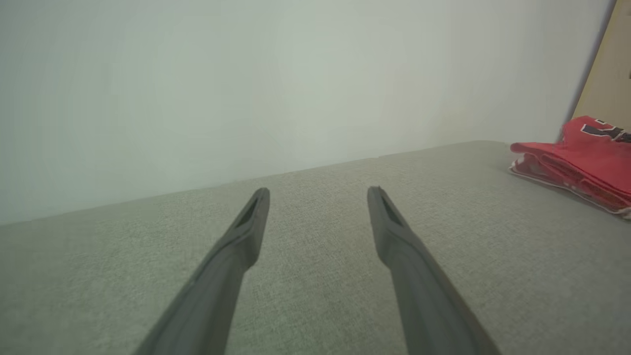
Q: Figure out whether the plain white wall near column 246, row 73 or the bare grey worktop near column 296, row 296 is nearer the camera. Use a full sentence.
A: Of the plain white wall near column 246, row 73 and the bare grey worktop near column 296, row 296, the one nearer the lens is the bare grey worktop.
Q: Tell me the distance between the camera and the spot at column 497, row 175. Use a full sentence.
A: The photo places the spot at column 497, row 175 at a depth of 30.8 centimeters.
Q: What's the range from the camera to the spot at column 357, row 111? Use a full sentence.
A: Seen from the camera, the spot at column 357, row 111 lies at a depth of 55.3 centimeters.
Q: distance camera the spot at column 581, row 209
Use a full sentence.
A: The camera is separated from the spot at column 581, row 209 by 22.7 centimeters.
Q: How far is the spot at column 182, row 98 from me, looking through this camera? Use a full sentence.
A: The spot at column 182, row 98 sits 39.0 centimeters from the camera.
